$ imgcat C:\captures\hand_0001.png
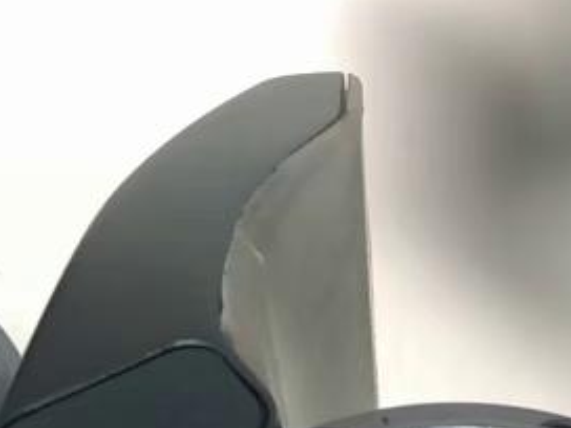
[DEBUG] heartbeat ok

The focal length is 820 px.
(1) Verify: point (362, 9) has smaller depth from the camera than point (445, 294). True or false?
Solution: true
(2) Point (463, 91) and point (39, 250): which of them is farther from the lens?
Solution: point (39, 250)
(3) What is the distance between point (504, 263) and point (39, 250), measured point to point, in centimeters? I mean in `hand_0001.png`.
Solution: 20.3
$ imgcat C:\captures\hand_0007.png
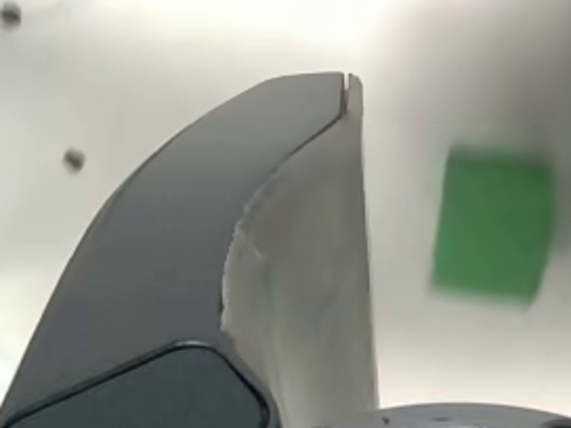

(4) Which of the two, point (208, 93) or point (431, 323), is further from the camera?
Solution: point (431, 323)
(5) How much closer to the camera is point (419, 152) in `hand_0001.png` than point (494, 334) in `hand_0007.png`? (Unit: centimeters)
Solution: 5.3
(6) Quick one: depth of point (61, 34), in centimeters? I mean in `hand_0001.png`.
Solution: 32.2
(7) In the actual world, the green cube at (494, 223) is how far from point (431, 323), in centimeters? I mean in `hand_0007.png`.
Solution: 6.6
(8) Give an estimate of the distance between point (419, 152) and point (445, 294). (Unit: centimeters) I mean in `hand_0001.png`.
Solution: 6.4
